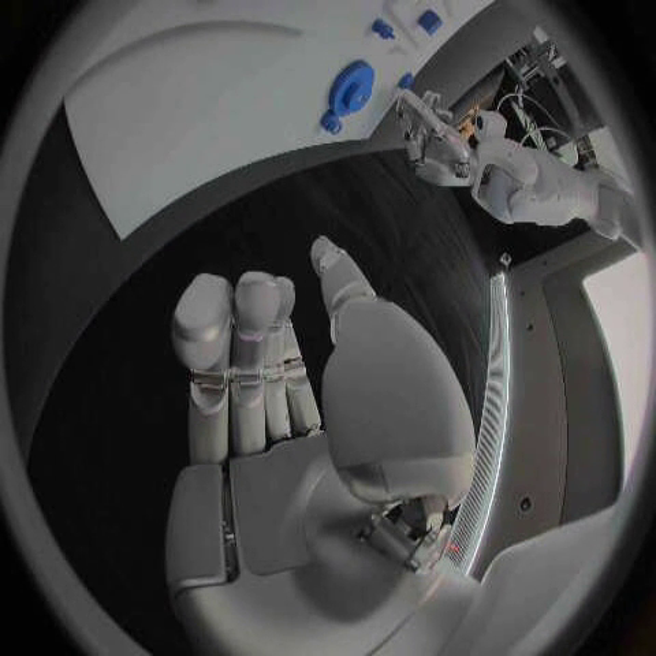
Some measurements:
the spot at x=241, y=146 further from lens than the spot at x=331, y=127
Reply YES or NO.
NO
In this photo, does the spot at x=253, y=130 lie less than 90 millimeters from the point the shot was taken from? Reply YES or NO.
NO
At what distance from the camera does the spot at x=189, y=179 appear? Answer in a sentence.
In camera coordinates, the spot at x=189, y=179 has a depth of 122 millimeters.
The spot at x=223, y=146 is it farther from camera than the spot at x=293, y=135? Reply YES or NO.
NO
